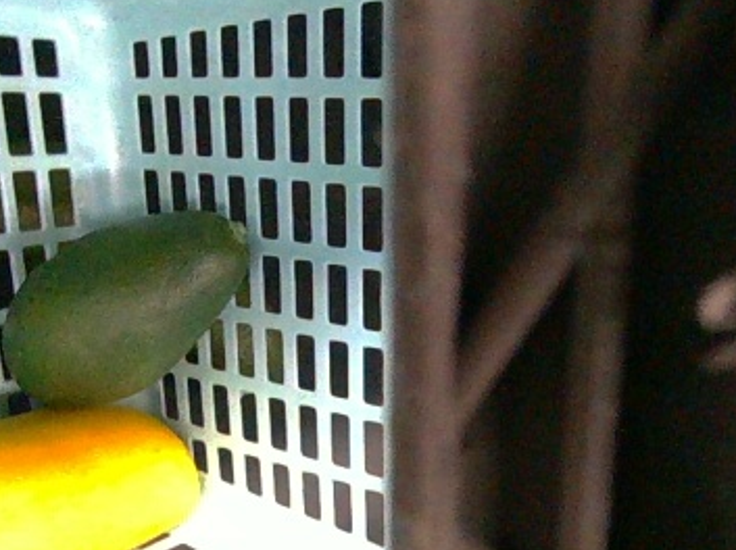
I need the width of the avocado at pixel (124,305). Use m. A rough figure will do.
roughly 0.05 meters
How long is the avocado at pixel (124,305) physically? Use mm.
roughly 88 millimeters
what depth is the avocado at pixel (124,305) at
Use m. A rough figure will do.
roughly 0.27 meters
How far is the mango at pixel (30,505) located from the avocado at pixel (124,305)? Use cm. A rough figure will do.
roughly 7 centimeters
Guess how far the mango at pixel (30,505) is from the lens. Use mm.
roughly 263 millimeters
